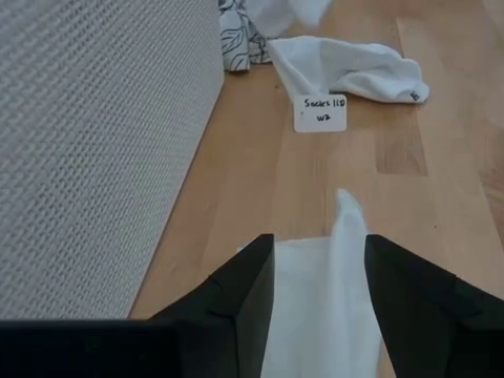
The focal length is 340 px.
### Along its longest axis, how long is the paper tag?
0.048 m

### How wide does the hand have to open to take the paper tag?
0.033 m

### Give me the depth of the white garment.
0.203 m

